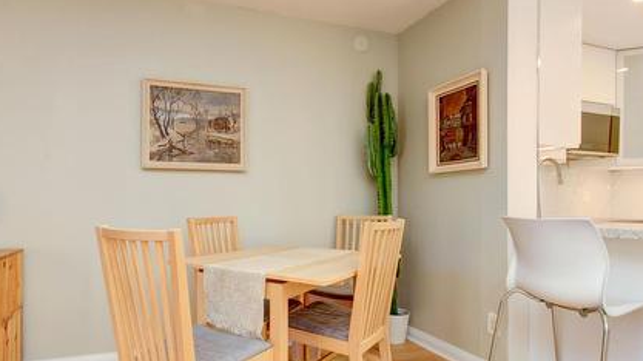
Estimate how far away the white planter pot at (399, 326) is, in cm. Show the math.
Endpoints: (400, 308), (398, 345)
True span: about 26.8 cm
Span in pixels = sqrt((400 - 398)^2 + (345 - 308)^2) = 37 px
Focal length: about 410 px
Distance from the camera = focal length * true span / span in pixels = 410 * 26.8 / 37 = 297.0 cm
